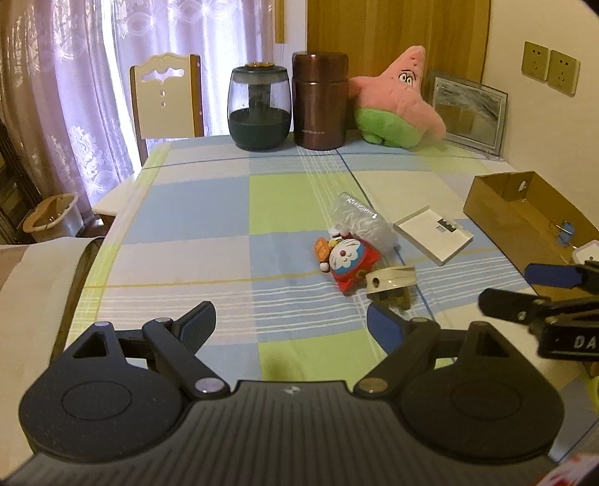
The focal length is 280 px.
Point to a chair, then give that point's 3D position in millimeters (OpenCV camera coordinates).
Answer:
(166, 100), at (-525, -577, 991)

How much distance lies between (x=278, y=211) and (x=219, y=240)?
92 millimetres

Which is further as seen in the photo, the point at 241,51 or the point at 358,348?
the point at 241,51

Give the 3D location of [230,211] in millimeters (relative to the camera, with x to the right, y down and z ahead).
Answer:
(-83, -35, 372)

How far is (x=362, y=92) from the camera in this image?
19.61 inches

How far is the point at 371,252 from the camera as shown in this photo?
26.3cm

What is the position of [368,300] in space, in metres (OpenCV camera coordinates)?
(0.077, 0.063, 0.266)

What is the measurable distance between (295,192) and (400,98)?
0.952 ft

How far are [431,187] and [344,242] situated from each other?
26.3 cm

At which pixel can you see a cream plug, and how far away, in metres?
(391, 280), 0.236 metres

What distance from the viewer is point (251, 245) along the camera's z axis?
323mm

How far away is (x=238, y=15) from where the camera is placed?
982 mm

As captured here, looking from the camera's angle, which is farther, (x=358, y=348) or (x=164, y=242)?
(x=164, y=242)

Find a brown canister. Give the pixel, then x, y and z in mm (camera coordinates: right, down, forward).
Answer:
(320, 100), at (53, -250, 465)

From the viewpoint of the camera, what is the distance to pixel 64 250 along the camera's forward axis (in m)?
0.670

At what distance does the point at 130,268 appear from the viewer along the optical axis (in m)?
0.288

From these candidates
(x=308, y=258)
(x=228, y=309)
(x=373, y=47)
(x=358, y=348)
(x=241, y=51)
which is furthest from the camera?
(x=241, y=51)

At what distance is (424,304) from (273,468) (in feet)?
0.866

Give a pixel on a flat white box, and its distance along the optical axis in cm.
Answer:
(434,233), 33.7 cm

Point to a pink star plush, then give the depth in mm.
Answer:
(396, 104), 464 mm

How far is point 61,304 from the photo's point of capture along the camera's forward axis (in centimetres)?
52.7

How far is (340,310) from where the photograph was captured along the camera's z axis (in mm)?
258

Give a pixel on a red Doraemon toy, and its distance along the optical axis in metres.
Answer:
(347, 259), 0.258 metres
